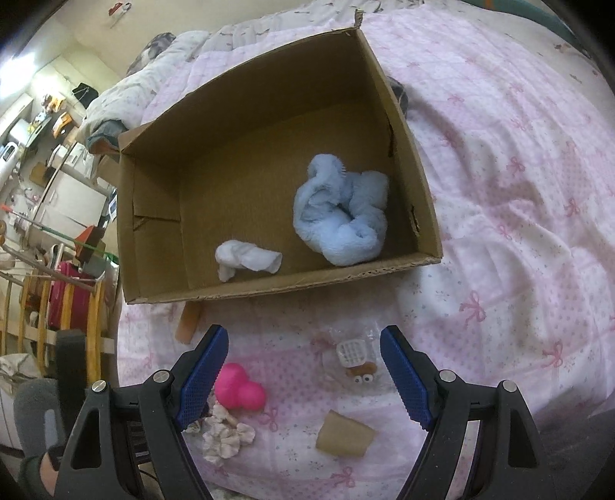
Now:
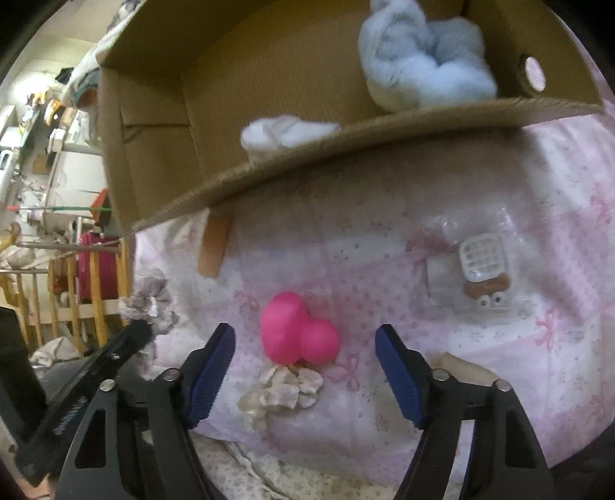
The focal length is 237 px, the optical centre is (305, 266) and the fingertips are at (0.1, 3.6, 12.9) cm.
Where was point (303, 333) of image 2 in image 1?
[241, 389]
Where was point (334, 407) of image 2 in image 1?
[260, 442]
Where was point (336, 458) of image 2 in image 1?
[262, 482]
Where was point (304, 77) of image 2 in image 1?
[264, 209]
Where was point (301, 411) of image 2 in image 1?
[239, 443]
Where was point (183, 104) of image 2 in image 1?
[178, 203]
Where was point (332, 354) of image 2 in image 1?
[260, 405]
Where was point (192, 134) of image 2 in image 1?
[182, 231]
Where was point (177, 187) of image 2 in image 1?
[167, 276]
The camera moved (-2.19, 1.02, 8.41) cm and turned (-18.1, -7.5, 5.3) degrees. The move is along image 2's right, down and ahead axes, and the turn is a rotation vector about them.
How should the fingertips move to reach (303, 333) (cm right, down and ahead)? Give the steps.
In image 1: (241, 389)
Lens distortion: too large to triangulate
Depth by eye ~ 12.6 cm
Right of the camera = (x - centre x) * depth / focal length = (303 - 305) * 12.6 / 237 = -0.1 cm
Down from the camera = (y - centre y) * depth / focal length = (333 - 266) * 12.6 / 237 = 3.6 cm
Offset = (right, down, depth) - fingertips = (-0.1, 3.6, 12.6) - (0.1, 3.6, 12.9) = (-0.2, 0.0, -0.3) cm
Would closing now pinch that exact spot? yes
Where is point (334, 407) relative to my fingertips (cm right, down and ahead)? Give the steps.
In image 1: (260, 442)
Lens distortion: too large to triangulate
Depth by eye ~ 13.3 cm
Right of the camera ~ 1.9 cm
Down from the camera ~ 9.1 cm
Offset = (right, down, depth) - fingertips = (1.9, 9.1, 13.3) - (0.1, 3.6, 12.9) = (1.8, 5.5, 0.4) cm
Would closing now pinch that exact spot? no
